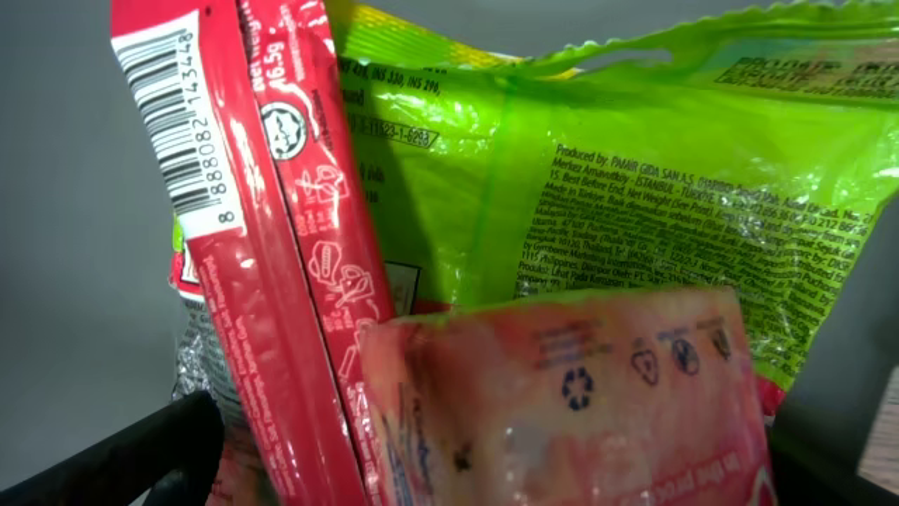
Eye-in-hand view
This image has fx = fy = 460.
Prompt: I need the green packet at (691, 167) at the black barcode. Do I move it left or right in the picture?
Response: left

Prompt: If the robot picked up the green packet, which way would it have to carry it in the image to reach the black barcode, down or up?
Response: up

